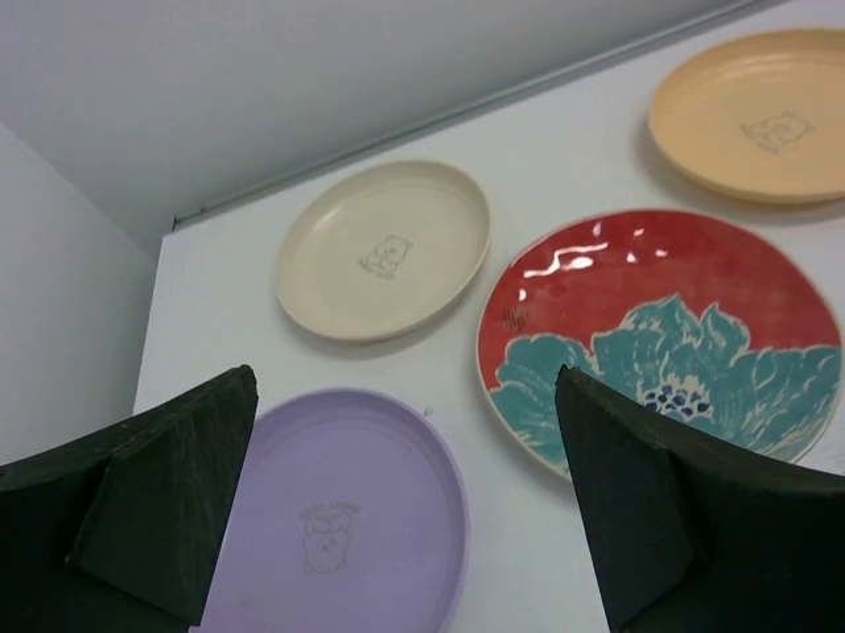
The distance from the fingertips to the lavender plate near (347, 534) is 23cm.
